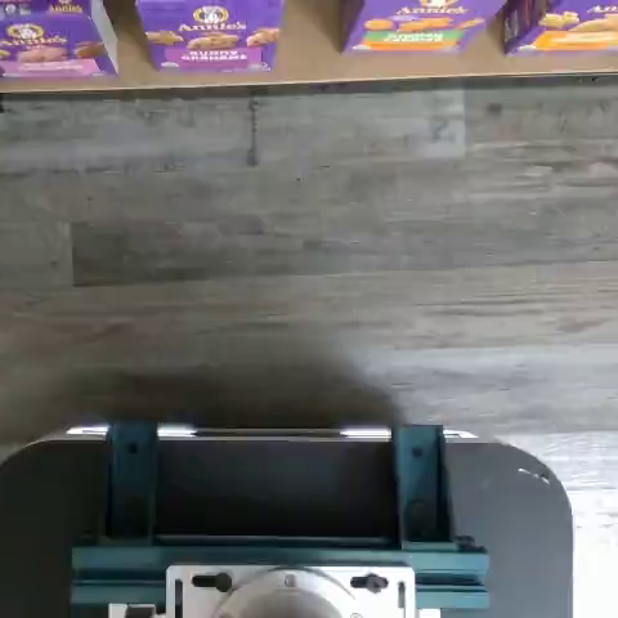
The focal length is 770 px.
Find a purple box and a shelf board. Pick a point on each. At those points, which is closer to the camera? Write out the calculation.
Purple box: at (224, 35), depth ≈ 80.2 cm
Shelf board: at (310, 58), depth ≈ 91.8 cm
Comparison: 80.2 < 91.8
Answer: purple box
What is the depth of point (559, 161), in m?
0.982
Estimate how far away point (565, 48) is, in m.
0.901
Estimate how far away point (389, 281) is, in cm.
98.1
